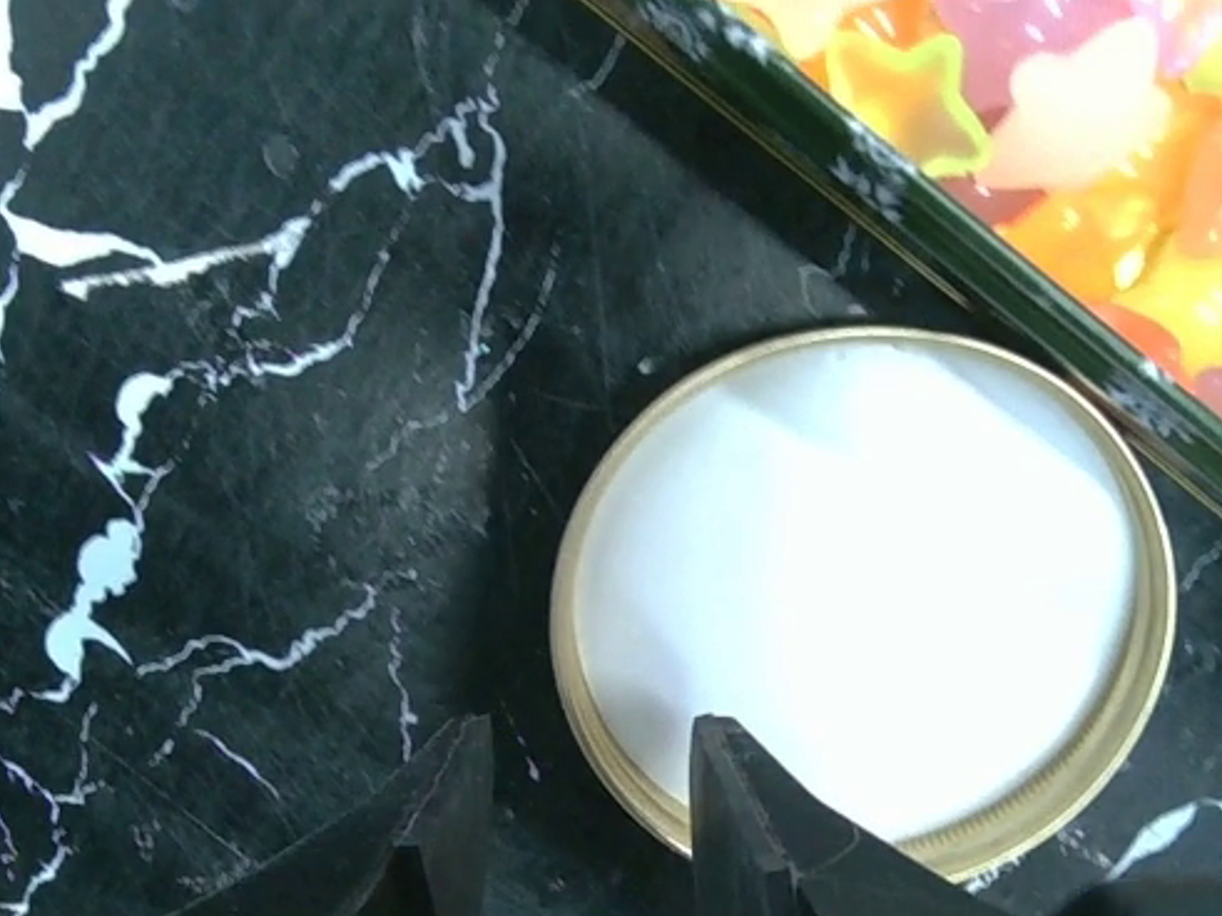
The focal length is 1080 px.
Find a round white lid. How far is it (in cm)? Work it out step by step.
Position in the image: (854, 553)
Edge pixels: (585, 528), (1125, 631)
Apparent span = sqrt((1125 - 585)^2 + (631 - 528)^2) = 550 px
Actual span ≈ 8.0 cm
Distance from the camera = focal length * actual span / apparent span = 1080 * 8.0 / 550 = 15.7 cm
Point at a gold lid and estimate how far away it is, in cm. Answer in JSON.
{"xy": [971, 845], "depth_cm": 16.7}
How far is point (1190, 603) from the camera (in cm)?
15.8
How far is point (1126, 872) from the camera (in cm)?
17.3
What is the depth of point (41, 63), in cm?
14.2
